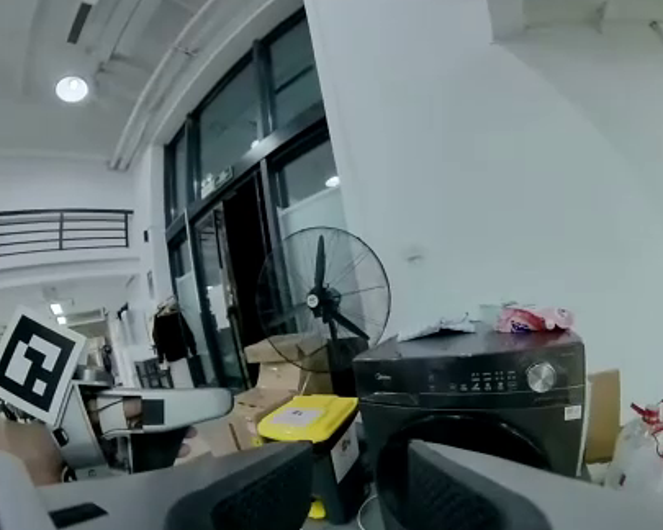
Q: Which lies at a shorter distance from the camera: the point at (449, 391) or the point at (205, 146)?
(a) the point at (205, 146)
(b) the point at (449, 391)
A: b
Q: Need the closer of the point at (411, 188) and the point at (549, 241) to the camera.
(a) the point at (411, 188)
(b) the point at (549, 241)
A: b
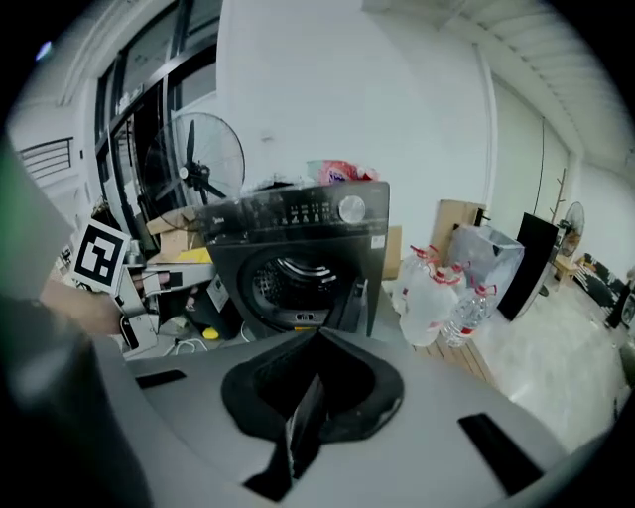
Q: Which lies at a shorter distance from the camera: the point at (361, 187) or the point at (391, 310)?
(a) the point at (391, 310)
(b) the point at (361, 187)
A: b
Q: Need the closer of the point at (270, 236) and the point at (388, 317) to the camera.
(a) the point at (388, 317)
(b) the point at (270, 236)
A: b
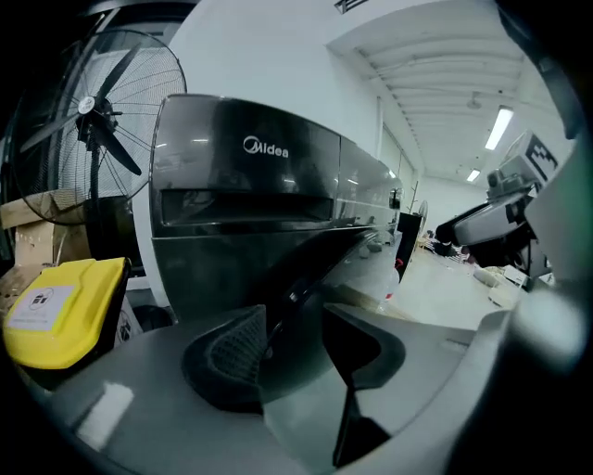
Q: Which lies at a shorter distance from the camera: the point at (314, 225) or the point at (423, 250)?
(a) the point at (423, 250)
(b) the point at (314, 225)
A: b
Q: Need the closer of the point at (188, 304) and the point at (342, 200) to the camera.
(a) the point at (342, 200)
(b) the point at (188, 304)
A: b
